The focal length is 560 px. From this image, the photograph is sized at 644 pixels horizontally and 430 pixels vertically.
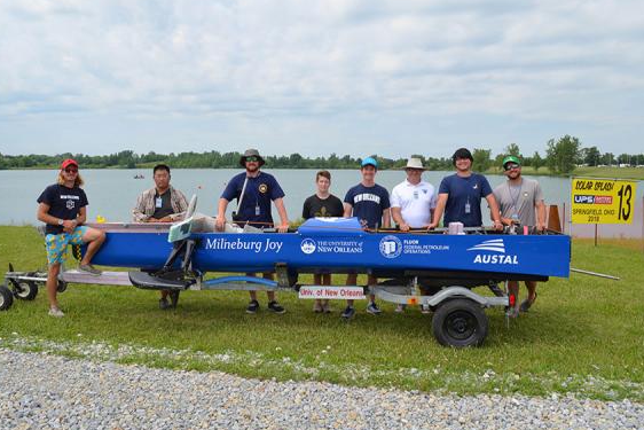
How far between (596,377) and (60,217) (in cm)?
562

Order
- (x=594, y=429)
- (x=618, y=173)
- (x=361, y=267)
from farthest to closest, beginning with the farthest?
1. (x=618, y=173)
2. (x=361, y=267)
3. (x=594, y=429)

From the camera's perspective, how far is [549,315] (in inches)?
264

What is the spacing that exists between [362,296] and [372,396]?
1638 mm

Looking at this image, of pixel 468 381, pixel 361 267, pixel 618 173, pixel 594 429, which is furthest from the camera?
pixel 618 173

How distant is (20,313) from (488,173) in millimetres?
48562

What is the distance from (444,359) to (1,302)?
5.21m

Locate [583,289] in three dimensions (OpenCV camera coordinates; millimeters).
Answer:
(3764, 1072, 8106)

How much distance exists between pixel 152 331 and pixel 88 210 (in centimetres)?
2415

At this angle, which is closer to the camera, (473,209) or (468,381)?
(468,381)

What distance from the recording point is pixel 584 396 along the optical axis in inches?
164

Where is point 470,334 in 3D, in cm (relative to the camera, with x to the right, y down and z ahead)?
(142, 114, 539)

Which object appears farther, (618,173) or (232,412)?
(618,173)

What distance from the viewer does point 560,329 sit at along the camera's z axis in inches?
239

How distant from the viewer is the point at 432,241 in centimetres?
529

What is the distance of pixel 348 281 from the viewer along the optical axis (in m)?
6.55

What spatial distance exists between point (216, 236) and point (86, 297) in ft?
9.82

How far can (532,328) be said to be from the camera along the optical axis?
613 centimetres

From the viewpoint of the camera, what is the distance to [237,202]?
6.57m

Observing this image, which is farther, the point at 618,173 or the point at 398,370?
the point at 618,173

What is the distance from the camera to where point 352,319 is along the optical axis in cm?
645

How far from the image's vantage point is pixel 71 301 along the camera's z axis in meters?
7.39

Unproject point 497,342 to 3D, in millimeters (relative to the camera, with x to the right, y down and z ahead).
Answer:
(1742, 1260, 5573)
